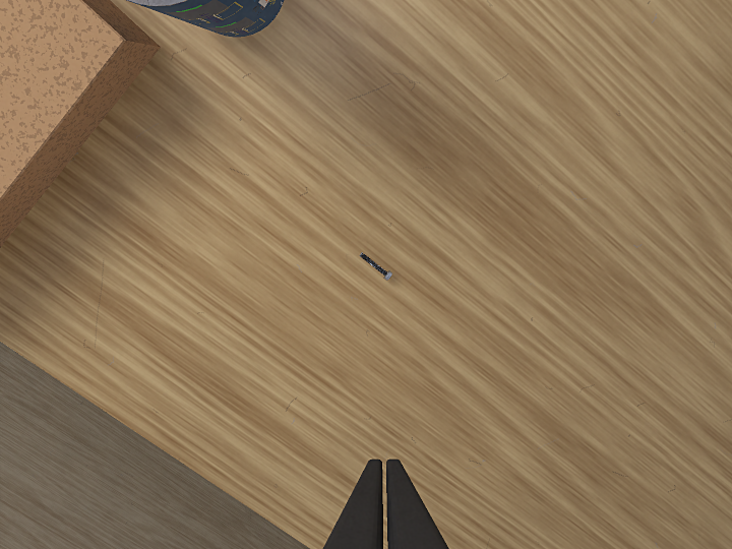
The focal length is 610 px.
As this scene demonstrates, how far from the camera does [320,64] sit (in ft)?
1.05

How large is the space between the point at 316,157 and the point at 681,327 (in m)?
0.24

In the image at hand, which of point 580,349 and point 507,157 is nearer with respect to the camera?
point 507,157

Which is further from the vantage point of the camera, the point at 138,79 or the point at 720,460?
the point at 720,460

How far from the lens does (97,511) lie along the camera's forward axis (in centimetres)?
58.7

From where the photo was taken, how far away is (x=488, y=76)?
1.060 ft

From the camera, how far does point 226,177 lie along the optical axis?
1.111 ft

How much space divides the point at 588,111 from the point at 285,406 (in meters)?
0.24

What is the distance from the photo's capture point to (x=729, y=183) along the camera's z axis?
340 millimetres

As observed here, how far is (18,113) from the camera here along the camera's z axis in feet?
0.92

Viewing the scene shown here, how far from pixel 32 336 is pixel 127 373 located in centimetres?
6.0

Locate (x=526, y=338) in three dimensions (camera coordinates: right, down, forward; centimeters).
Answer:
(9.6, 3.8, 36.7)

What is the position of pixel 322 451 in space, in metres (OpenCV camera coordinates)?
(-0.028, 0.113, 0.390)

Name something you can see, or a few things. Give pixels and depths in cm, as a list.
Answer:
- bolt (376,266): 34.9 cm

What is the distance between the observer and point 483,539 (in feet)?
1.34

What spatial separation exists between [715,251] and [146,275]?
0.33 m

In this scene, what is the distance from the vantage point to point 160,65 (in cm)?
32.1

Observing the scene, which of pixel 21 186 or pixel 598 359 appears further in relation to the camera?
pixel 598 359
